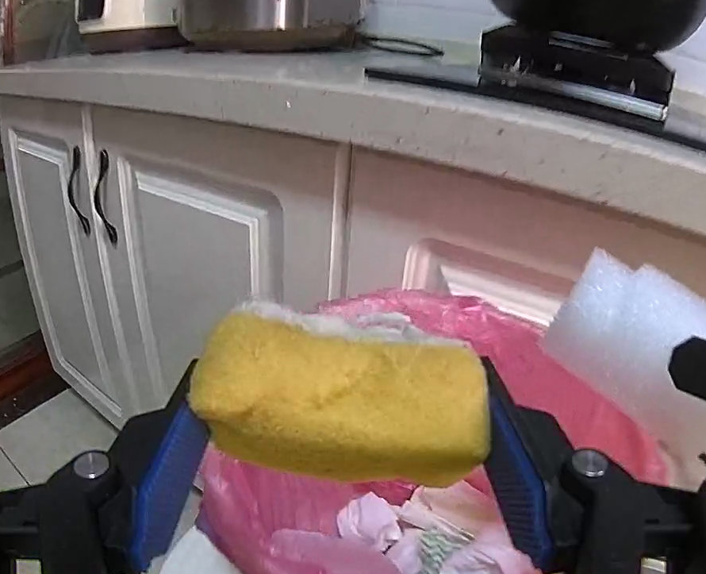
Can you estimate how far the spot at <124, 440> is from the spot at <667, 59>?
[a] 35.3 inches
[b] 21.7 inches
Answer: [a]
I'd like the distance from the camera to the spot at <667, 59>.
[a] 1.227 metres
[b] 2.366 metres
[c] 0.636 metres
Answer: [c]
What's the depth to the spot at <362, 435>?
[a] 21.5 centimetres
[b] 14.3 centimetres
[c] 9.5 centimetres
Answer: [c]
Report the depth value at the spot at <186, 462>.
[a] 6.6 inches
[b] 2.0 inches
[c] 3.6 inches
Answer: [c]
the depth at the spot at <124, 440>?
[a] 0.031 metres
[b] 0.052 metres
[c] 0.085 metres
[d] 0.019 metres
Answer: [c]
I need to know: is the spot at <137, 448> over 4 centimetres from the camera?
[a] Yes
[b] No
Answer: [a]
